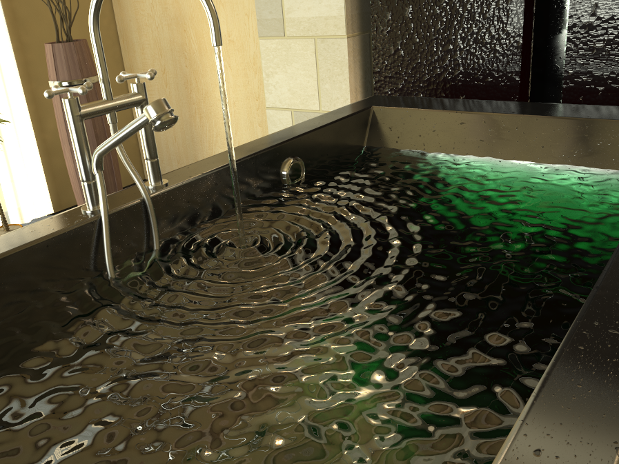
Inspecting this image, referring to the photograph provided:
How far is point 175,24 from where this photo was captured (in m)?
3.41

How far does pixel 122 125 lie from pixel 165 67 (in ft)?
1.74

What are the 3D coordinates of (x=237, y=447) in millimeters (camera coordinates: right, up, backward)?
(-87, -260, -738)

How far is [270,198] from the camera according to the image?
1.56 m

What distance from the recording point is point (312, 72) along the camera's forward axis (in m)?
2.59

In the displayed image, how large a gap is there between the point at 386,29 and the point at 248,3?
1009mm

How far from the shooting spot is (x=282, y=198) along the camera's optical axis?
5.15 ft

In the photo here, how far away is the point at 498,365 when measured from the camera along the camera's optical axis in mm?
846

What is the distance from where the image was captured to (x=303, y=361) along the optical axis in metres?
0.89

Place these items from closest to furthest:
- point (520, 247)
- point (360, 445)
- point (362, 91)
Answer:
point (360, 445)
point (520, 247)
point (362, 91)

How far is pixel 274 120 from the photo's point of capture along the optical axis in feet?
9.21

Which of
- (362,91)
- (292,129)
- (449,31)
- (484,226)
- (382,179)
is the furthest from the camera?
(362,91)

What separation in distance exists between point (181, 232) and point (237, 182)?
0.23 metres

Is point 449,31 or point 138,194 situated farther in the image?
point 449,31

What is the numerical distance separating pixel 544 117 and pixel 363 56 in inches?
41.8

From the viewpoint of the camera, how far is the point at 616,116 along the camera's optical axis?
162cm

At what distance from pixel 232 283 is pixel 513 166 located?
911 mm

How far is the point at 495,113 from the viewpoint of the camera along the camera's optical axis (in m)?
1.76

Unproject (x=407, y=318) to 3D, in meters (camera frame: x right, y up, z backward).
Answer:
(0.16, -0.14, -0.98)

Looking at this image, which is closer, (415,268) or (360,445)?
(360,445)

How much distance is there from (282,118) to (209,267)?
1656 millimetres

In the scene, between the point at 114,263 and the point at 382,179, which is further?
the point at 382,179

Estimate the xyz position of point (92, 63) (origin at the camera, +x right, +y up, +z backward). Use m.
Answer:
(-0.98, 0.76, -2.75)
